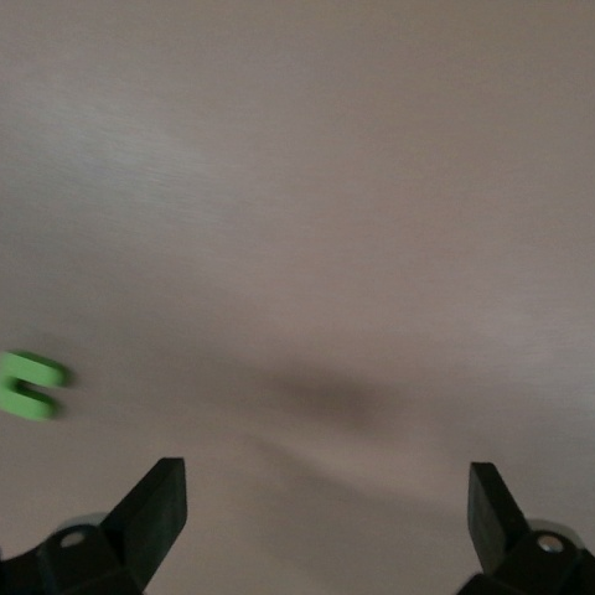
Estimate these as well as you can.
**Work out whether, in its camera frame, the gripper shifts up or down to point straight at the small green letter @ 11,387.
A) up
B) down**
A

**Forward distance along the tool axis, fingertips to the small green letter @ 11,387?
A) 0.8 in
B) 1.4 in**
B

